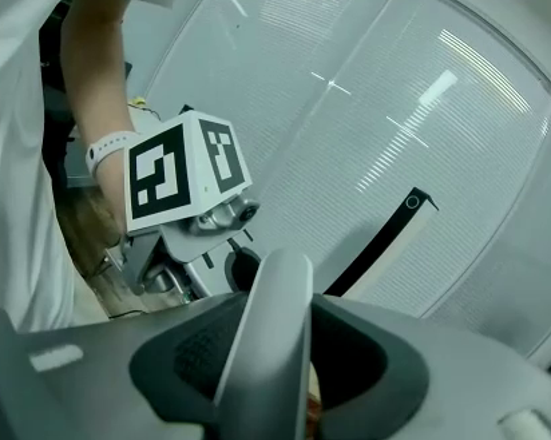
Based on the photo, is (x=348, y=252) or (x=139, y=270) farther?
(x=348, y=252)

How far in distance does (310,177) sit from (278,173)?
174 millimetres

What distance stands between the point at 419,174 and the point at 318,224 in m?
0.56

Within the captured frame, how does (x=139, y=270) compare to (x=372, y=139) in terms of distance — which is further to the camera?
(x=372, y=139)

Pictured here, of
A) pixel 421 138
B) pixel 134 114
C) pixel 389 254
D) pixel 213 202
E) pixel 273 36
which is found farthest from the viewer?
pixel 134 114

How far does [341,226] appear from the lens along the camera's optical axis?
40.02 inches

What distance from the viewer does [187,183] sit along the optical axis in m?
0.11

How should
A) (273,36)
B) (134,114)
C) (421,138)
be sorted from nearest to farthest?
(421,138)
(273,36)
(134,114)

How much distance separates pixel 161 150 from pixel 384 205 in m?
1.02

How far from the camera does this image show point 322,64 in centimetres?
86.4

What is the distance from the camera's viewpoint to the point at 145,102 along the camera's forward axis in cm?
122.4

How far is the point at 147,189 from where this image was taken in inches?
4.52

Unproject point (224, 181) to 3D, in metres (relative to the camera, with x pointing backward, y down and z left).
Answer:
(-0.136, -0.026, 0.036)

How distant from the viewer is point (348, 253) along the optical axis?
1034 mm

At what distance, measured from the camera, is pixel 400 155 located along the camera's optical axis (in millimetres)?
856

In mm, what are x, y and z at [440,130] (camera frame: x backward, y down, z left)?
(-765, -419, -809)

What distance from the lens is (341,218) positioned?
1009 millimetres

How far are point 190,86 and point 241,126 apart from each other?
0.51m

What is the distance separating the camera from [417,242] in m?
0.91

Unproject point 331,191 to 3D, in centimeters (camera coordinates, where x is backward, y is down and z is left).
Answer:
(-99.8, -13.9, -28.1)

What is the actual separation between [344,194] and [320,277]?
0.48 metres

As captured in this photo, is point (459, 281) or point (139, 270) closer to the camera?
point (139, 270)

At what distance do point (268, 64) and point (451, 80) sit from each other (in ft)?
3.25
